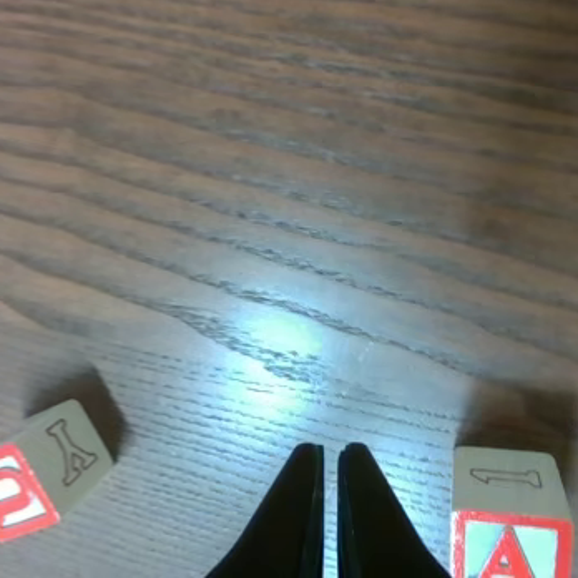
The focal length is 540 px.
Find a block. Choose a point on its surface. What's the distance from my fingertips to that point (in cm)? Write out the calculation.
Where the fingertips would meet: at (320, 470), depth ≈ 9.5 cm
Block: at (510, 514), depth ≈ 13.5 cm
Ahead = object depth − fingertip depth = 13.5 − 9.5 = 4.0 cm
Right of the fingertips ≈ 4.7 cm
Down from the fingertips ≈ 2.5 cm
Straight-line distance = √(ahead² + right² + down²) = √(4.0² + 4.7² + 2.5²) = 6.7 cm
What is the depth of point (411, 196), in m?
0.149
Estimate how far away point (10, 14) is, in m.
0.162
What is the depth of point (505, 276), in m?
0.149
